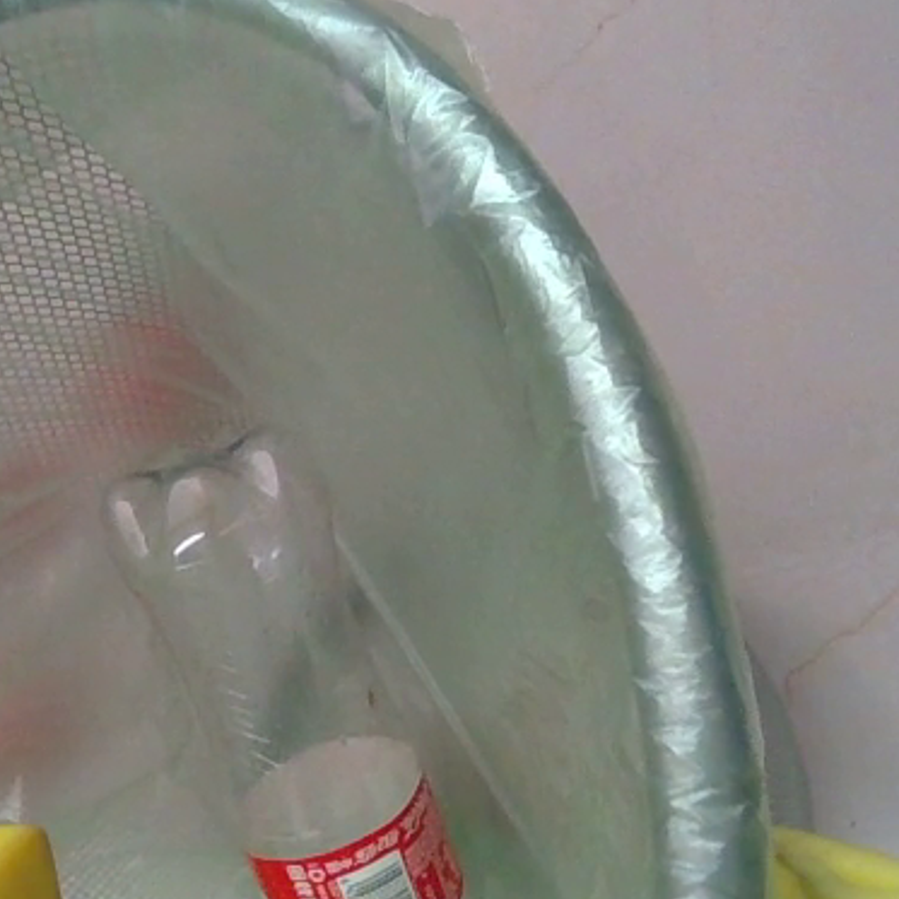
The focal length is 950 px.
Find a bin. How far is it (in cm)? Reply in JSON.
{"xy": [85, 215], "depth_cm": 20.7}
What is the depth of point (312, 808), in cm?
23.3
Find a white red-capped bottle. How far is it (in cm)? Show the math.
Position in the image: (225, 536)
Edges: (219, 733), (378, 674)
Apparent size = sqrt((378 - 219)**2 + (733 - 674)**2) = 170 px
Actual size ~ 4.7 cm
Depth = focal length * actual size / apparent size = 950 * 4.7 / 170 = 26.3 cm
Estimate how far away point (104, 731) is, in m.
0.285
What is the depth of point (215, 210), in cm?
18.3
